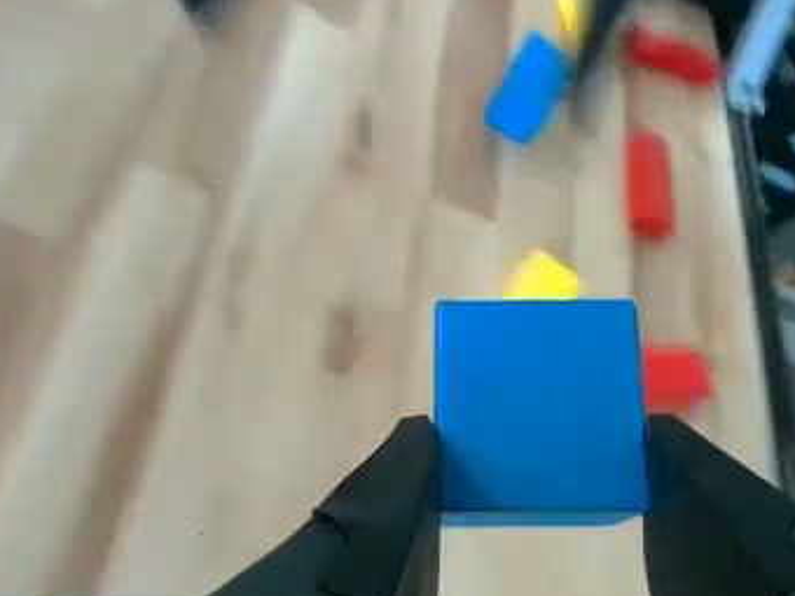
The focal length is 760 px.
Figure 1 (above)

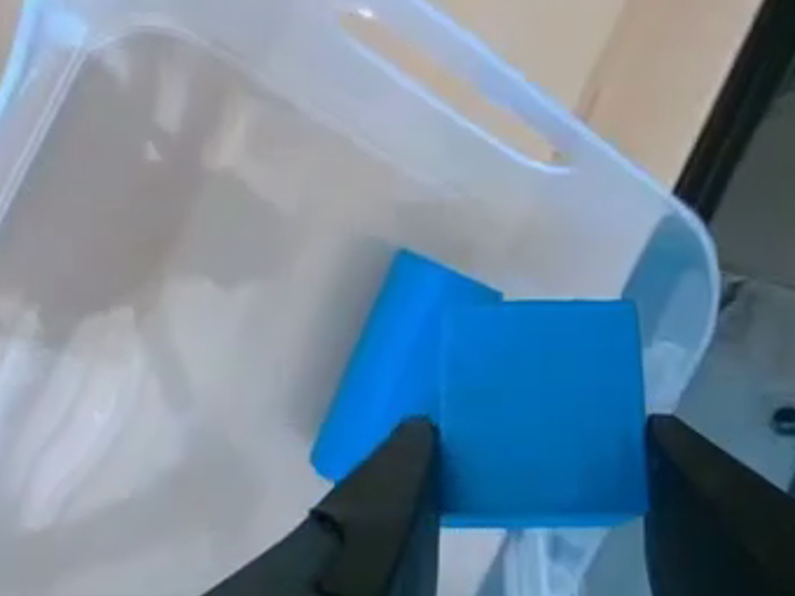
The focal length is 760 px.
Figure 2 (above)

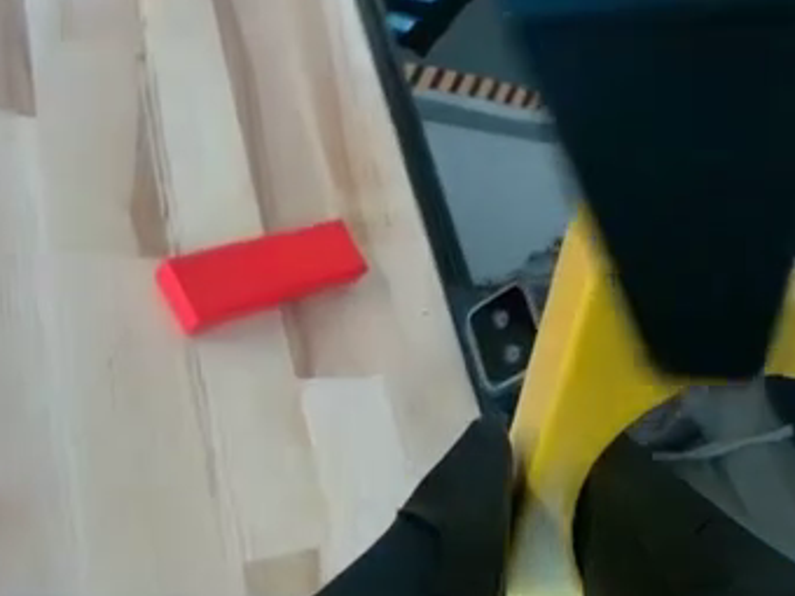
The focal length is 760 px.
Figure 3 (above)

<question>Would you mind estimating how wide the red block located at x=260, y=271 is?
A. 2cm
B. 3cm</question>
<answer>B. 3cm</answer>
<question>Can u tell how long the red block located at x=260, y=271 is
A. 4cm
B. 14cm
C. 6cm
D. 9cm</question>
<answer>D. 9cm</answer>
